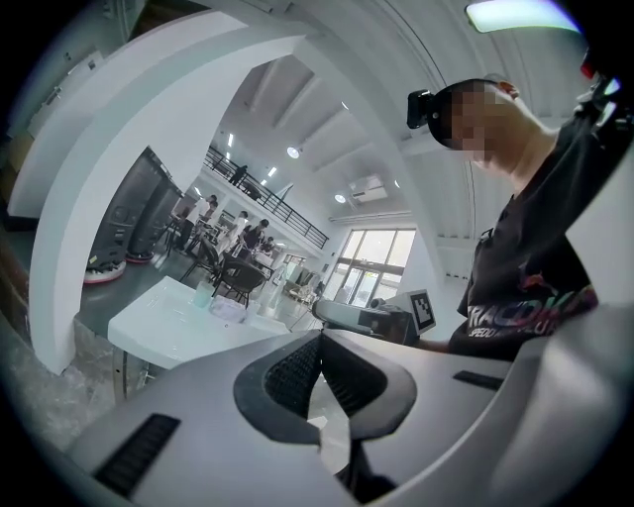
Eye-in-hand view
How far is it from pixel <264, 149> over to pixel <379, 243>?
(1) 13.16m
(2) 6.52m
(2) 6.52m
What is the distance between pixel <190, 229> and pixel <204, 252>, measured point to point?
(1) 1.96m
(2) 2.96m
(1) 1.96m
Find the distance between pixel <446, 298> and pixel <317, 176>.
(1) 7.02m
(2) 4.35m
(1) 7.02m
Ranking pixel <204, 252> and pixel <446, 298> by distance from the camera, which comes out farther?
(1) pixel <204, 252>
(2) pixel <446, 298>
(2) pixel <446, 298>
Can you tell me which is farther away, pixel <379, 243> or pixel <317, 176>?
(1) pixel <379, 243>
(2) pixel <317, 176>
(2) pixel <317, 176>
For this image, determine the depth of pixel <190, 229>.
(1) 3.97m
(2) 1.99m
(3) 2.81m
(3) 2.81m
